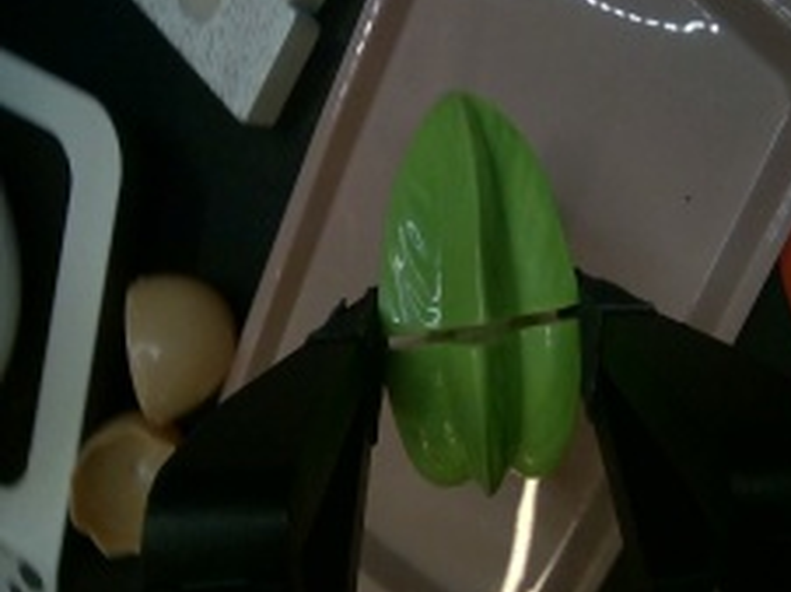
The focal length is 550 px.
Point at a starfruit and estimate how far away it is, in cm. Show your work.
Location: (477, 278)
Edges: (379, 297), (574, 286)
Size in pixels = sqrt((574 - 379)**2 + (297 - 286)**2) = 195 px
Real size ~ 4.3 cm
Depth = focal length * real size / size in pixels = 550 * 4.3 / 195 = 12.1 cm
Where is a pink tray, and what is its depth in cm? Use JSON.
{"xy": [684, 89], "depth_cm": 18.4}
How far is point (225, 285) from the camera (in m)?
0.232
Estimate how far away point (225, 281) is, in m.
0.231
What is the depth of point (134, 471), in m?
0.230
